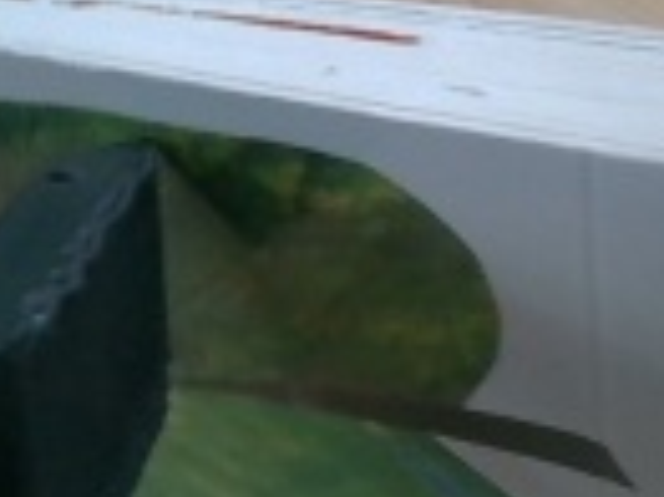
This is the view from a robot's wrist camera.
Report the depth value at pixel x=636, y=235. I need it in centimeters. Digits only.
7.7
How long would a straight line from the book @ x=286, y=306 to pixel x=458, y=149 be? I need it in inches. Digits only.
1.1
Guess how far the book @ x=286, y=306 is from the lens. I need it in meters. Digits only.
0.100
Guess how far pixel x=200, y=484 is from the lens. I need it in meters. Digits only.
0.142
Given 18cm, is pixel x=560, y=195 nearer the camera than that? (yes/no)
Yes
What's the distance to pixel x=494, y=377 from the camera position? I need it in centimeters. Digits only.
9.2
